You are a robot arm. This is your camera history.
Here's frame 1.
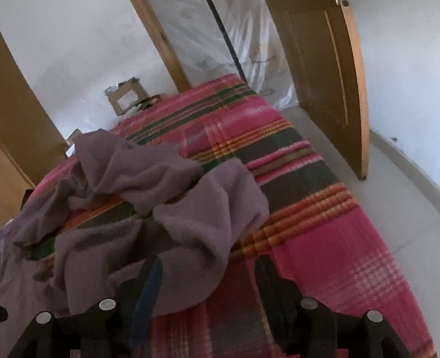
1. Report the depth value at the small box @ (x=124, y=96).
49.5 inches
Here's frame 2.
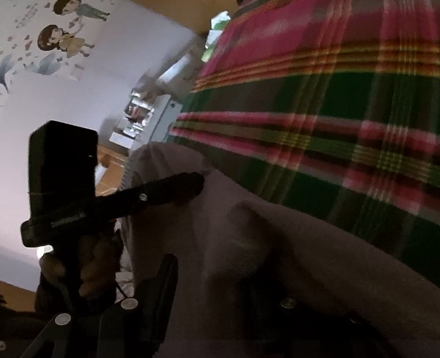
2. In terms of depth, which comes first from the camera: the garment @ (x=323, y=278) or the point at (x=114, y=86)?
The garment @ (x=323, y=278)
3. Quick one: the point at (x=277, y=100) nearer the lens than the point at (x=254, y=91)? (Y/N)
Y
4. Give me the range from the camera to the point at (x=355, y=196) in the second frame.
3.9 inches
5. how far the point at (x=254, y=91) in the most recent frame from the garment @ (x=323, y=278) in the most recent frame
7.1 inches
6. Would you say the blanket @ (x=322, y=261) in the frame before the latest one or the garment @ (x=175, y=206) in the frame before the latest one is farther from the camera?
The garment
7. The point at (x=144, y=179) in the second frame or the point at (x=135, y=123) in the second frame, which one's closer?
The point at (x=144, y=179) in the second frame
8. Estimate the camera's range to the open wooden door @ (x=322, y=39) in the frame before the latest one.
32.6 inches
